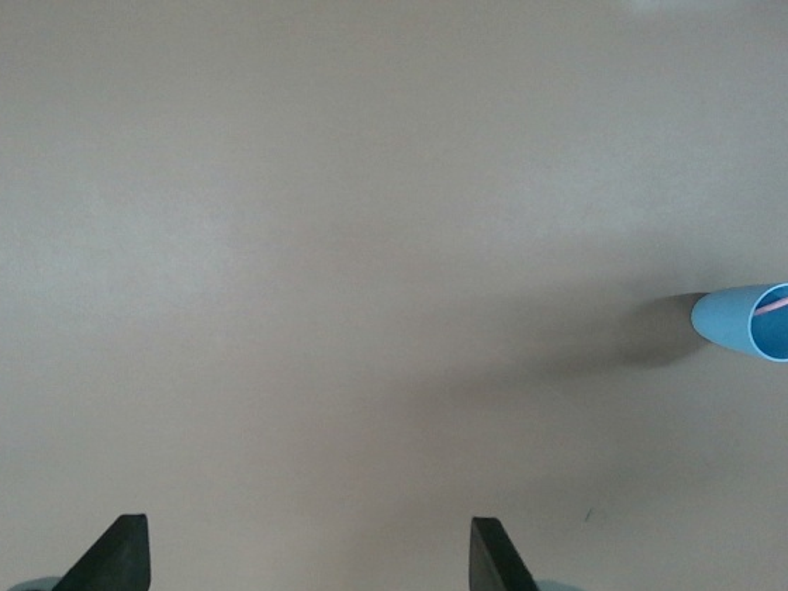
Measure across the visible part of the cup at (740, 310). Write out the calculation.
Physical span ≈ 6.6 cm
Edge pixels: (740, 287), (740, 351)
Span in pixels = 351 − 287 = 64 px
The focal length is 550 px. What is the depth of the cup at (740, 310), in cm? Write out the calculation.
Distance = focal length × physical span / span in pixels = 550 × 6.6 / 64 = 56.7 cm
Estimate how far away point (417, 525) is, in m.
0.660
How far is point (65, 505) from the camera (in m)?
0.643
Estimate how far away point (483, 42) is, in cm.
59.2
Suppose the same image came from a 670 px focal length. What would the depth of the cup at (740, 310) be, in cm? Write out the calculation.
Distance = focal length × physical span / span in pixels = 670 × 6.6 / 64 = 69.1 cm
